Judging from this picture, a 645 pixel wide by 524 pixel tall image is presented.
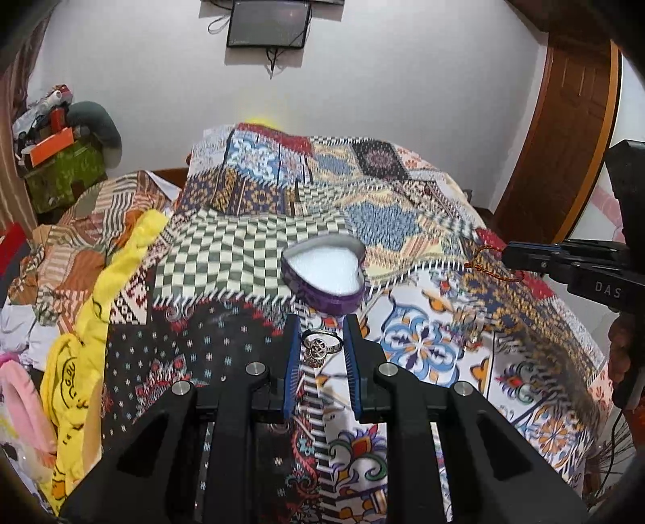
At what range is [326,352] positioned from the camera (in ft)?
0.705

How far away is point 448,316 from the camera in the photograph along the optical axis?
0.733 ft

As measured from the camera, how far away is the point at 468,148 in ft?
4.931

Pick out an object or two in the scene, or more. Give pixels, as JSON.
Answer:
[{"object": "silver ring", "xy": [323, 345]}]

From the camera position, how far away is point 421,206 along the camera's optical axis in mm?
510

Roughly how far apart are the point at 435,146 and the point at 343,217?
1513 mm

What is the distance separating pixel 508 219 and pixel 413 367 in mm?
2194

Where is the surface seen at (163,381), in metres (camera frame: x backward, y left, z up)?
(-0.172, 0.147, -0.112)

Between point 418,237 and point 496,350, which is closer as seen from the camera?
point 496,350

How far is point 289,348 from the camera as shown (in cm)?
9.3

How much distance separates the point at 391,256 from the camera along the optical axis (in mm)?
329

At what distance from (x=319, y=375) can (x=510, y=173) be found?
232.7 cm

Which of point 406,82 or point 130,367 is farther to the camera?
point 406,82

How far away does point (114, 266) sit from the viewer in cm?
28.4

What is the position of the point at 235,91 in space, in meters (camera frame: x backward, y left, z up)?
(-1.046, 0.469, 0.901)

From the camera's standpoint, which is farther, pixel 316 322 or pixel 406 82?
pixel 406 82

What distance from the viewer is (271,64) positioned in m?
0.982

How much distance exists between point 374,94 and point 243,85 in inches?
29.15
